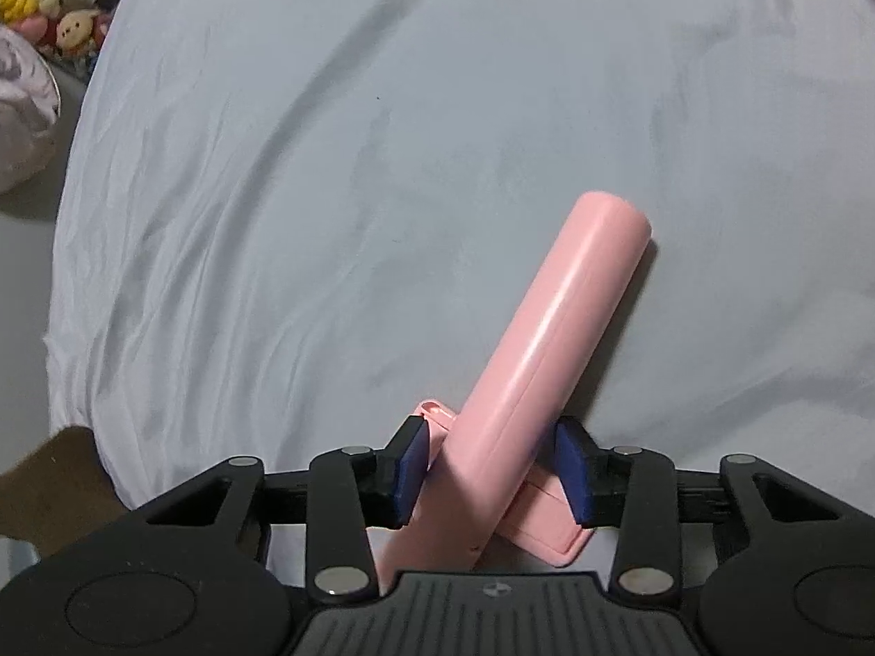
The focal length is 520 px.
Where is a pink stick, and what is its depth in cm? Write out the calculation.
Position in the image: (549, 343)
Edge pixels: (479, 379), (554, 420)
Size in pixels = √((554 − 479)² + (420 − 379)²) = 85 px
Actual size ≈ 2.5 cm
Distance = focal length × actual size ÷ size in pixels = 520 × 2.5 ÷ 85 = 15.3 cm
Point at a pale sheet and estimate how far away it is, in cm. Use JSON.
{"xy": [422, 119], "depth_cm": 23.2}
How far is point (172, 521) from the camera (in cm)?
7.0
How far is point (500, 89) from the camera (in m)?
0.218
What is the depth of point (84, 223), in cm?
39.7
